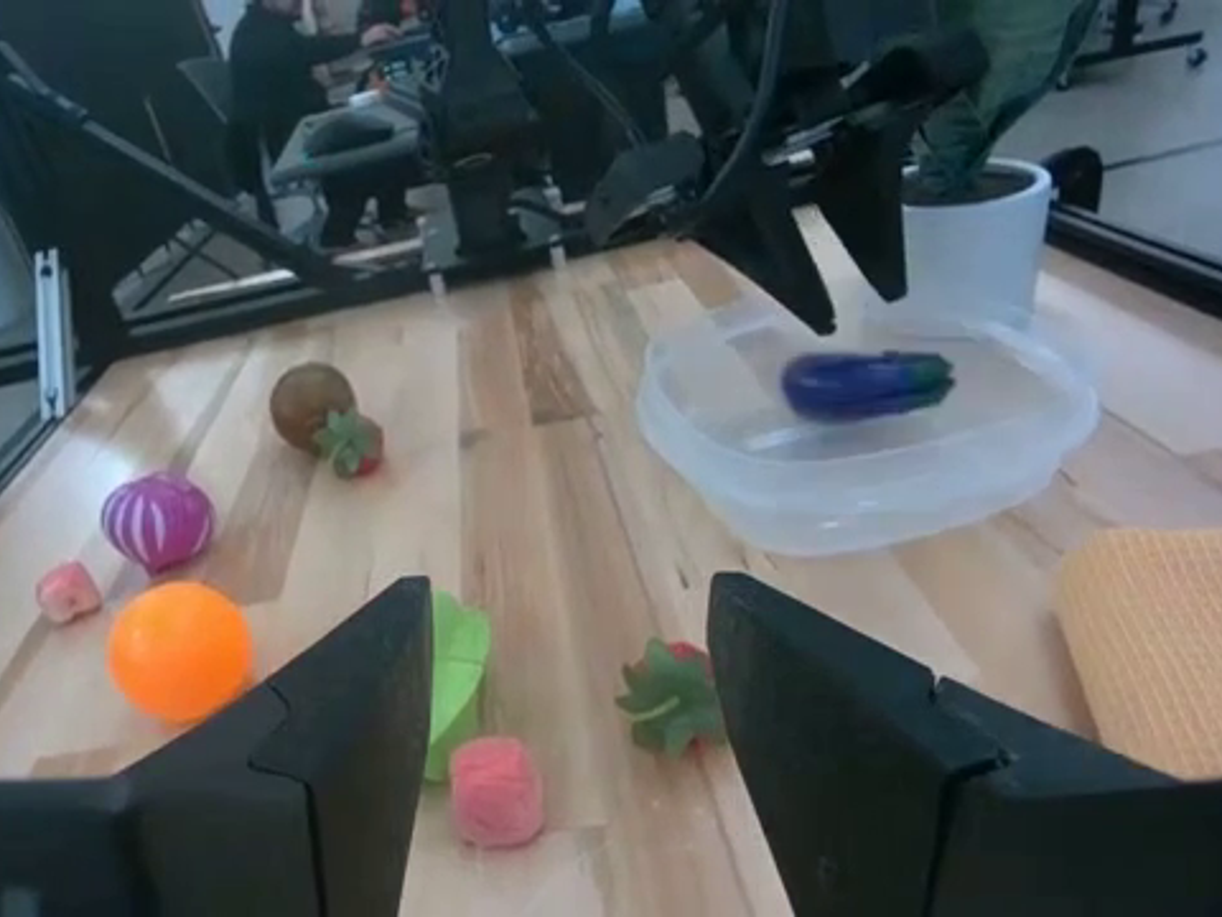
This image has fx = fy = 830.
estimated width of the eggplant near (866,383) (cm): 3
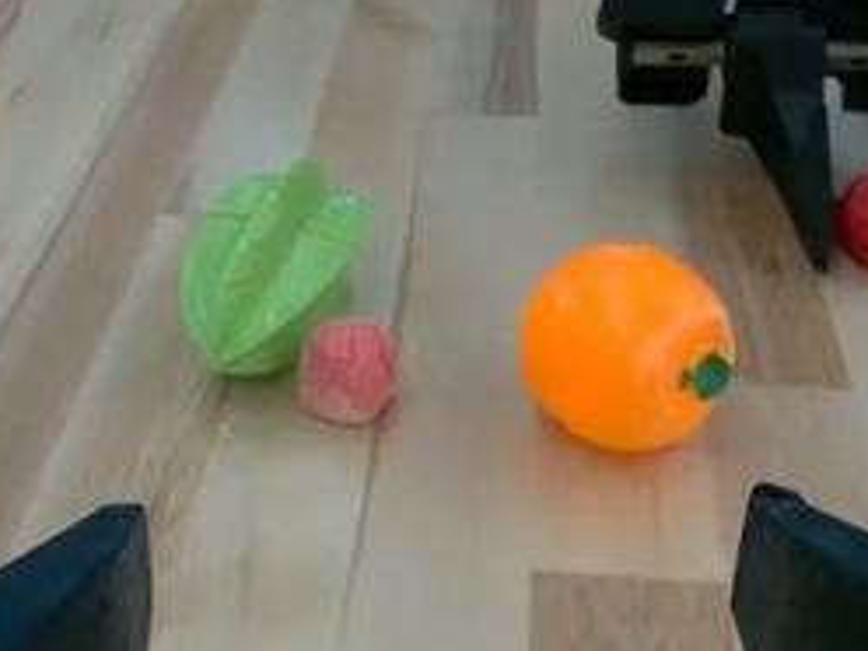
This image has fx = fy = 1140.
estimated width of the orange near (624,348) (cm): 6
